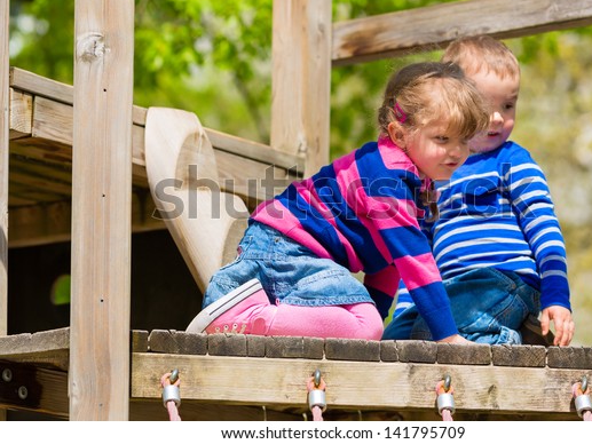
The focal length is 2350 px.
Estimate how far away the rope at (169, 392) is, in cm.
691.4
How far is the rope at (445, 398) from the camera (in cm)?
740.6
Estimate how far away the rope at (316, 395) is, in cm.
718.4
